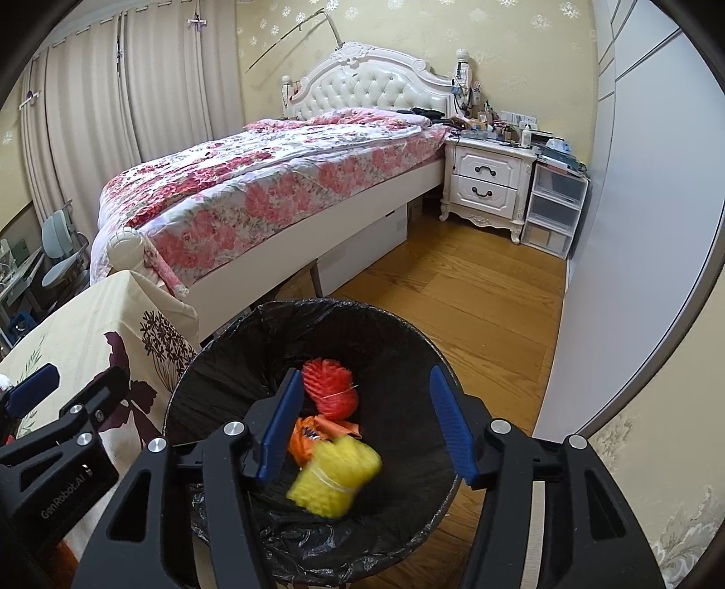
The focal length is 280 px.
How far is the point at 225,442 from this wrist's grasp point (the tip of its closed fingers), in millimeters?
77

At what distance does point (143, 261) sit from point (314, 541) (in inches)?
23.42

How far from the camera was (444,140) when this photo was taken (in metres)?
1.340

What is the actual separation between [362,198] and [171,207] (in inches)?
27.85

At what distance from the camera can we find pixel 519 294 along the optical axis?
1.130 metres

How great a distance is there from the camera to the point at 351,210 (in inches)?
40.05

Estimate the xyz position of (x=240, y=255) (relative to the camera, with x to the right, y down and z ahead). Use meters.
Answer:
(-0.346, -0.137, 0.707)

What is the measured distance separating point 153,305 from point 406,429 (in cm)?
35.8

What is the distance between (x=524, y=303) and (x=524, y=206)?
0.632 metres

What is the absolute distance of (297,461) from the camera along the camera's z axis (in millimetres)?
238

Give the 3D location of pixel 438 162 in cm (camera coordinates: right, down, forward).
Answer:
(42.2, -82.3, 142.9)

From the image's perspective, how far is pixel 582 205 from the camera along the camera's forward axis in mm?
1092

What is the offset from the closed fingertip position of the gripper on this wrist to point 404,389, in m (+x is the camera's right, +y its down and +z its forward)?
(0.036, 0.044, 0.127)

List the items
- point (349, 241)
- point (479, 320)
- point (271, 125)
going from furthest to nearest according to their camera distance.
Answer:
point (271, 125) → point (349, 241) → point (479, 320)

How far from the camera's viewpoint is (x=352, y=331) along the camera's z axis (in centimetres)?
30.3

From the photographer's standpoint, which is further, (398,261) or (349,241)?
(398,261)

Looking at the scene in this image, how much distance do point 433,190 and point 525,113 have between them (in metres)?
0.883

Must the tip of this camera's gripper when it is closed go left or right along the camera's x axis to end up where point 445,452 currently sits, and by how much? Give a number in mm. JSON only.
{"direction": "right", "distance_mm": 60}

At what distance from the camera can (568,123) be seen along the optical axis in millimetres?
1123

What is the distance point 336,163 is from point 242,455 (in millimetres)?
936

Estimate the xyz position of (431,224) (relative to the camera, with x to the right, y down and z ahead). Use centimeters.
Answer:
(40.6, -49.5, 164.7)

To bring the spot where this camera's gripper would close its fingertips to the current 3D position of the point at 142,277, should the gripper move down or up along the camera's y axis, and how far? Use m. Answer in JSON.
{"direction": "up", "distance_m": 0.077}

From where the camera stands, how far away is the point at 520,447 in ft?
0.197

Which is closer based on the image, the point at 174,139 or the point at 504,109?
the point at 504,109

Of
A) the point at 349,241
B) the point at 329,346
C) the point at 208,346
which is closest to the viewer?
the point at 208,346

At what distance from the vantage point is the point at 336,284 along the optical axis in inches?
47.35

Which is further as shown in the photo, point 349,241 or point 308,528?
point 349,241
